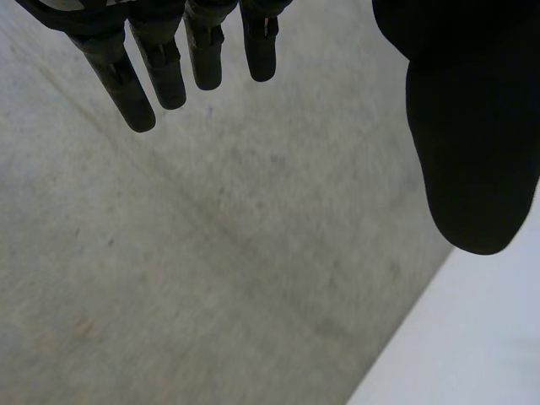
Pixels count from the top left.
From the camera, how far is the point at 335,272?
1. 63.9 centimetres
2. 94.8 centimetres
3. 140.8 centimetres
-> 1. 63.9 centimetres
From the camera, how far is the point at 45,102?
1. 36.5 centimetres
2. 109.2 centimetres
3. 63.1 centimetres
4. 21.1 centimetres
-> 3. 63.1 centimetres
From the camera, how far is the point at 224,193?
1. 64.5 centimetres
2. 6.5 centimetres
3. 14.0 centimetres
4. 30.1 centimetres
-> 1. 64.5 centimetres
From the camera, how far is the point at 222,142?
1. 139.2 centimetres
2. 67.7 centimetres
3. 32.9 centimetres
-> 2. 67.7 centimetres
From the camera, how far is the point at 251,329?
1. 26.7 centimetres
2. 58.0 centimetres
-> 2. 58.0 centimetres
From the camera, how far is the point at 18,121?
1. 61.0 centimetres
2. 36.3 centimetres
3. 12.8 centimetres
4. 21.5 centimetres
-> 1. 61.0 centimetres
